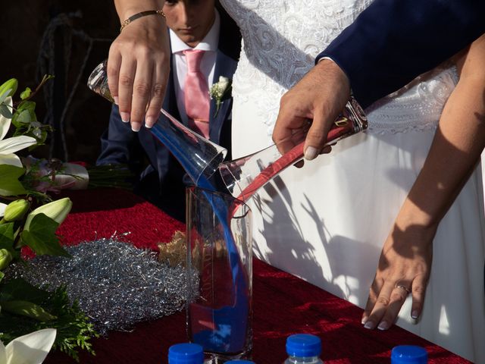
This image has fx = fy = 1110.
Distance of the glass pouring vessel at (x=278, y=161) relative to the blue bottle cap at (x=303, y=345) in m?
0.27 m.
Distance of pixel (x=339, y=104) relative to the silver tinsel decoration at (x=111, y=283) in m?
0.36 m.
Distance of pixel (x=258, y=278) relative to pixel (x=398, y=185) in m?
0.28 m.
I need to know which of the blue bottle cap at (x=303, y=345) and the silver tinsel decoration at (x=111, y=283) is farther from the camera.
The silver tinsel decoration.
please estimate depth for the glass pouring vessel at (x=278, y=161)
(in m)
1.30 m.
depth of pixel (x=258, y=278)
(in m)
1.49 m.
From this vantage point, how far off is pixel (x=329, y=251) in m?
1.64 m.
